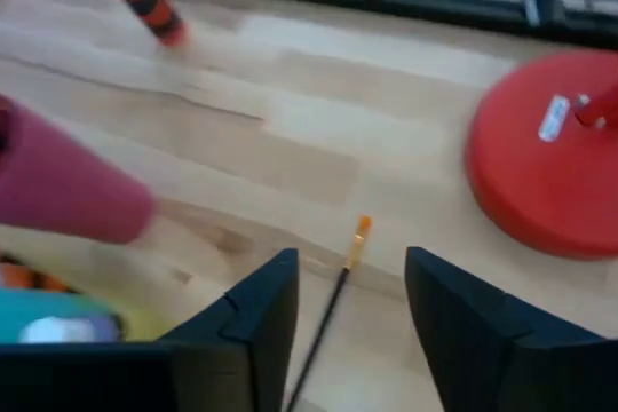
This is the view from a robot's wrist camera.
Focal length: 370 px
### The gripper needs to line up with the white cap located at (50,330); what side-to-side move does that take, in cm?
The arm's lateral step to align the jaws with the white cap located at (50,330) is 15 centimeters left.

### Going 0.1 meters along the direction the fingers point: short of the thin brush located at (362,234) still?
yes

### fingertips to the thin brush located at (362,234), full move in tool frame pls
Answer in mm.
The hand-frame displacement from the fingertips to the thin brush located at (362,234) is 17 millimeters right, 63 millimeters down and 154 millimeters forward.

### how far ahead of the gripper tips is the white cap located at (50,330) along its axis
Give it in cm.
To be level with the white cap located at (50,330), the gripper must still advance 6 centimeters.

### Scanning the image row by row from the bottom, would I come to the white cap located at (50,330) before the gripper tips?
Yes.

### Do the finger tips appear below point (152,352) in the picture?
No.

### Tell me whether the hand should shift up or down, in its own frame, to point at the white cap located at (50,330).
To aim directly at the white cap located at (50,330), the end effector must shift, in its own frame, down.

